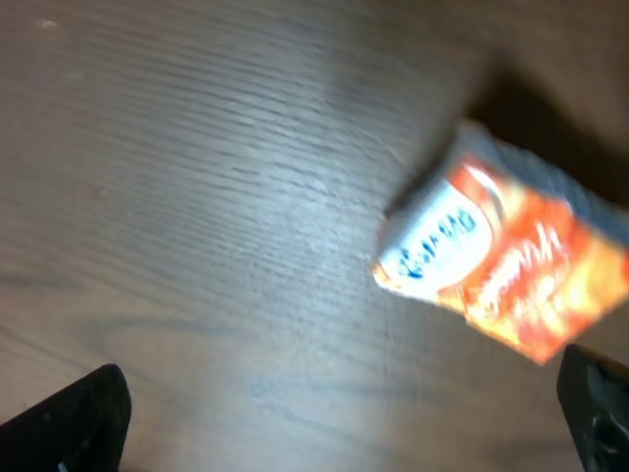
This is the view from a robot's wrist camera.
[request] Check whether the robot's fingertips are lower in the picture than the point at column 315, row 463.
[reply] no
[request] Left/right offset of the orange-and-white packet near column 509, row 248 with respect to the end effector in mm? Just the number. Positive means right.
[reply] 51
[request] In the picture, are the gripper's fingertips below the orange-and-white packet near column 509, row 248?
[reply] yes
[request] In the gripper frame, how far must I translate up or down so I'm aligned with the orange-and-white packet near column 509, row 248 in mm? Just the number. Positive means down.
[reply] -16
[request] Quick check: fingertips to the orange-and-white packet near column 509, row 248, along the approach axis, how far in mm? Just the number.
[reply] 39
